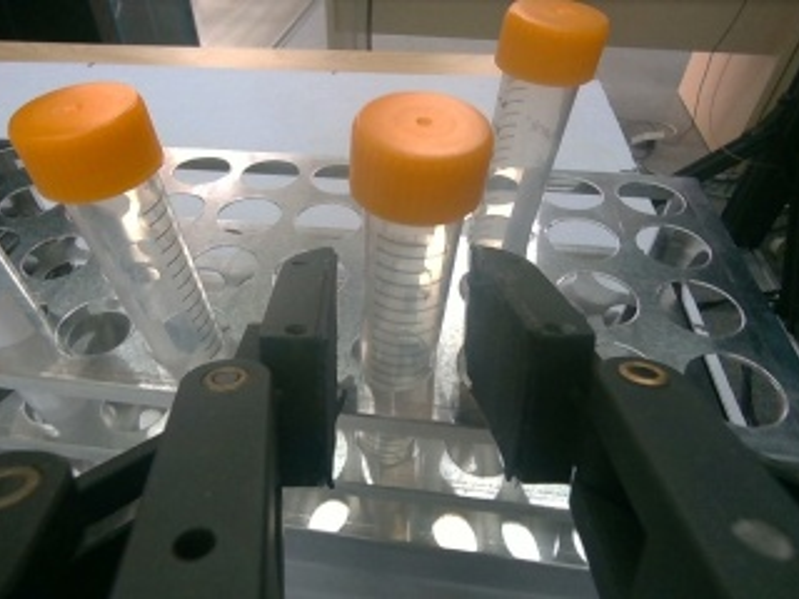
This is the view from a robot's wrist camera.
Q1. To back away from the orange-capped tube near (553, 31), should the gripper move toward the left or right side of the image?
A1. left

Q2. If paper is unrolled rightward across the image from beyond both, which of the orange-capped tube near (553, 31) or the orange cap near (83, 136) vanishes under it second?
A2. the orange-capped tube

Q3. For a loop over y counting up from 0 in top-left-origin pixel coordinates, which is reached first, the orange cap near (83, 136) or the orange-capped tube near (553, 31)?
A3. the orange-capped tube

